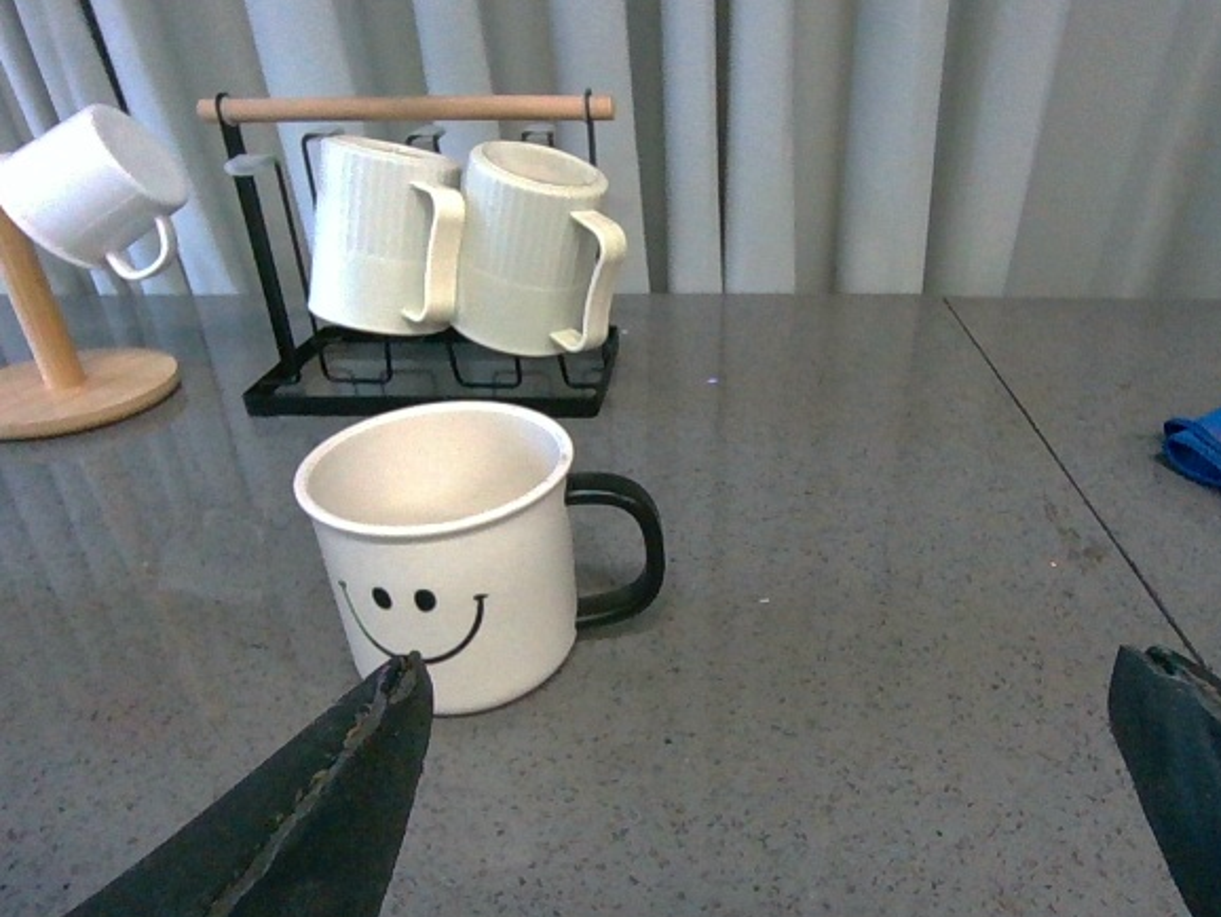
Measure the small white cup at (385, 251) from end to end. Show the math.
Real size: about 10.3 cm
Opposite edges: (379, 332), (395, 144)
Size in the image = sqrt((395 - 379)^2 + (332 - 144)^2) = 189 px
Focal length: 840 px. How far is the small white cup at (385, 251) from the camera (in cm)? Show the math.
Depth = focal length * real size / size in the image = 840 * 10.3 / 189 = 45.8 cm
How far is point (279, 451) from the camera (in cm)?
49.6
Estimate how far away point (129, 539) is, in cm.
41.3
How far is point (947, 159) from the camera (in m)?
0.71
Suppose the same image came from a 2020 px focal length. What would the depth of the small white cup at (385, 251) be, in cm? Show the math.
Depth = focal length * real size / size in the image = 2020 * 10.3 / 189 = 110.1 cm
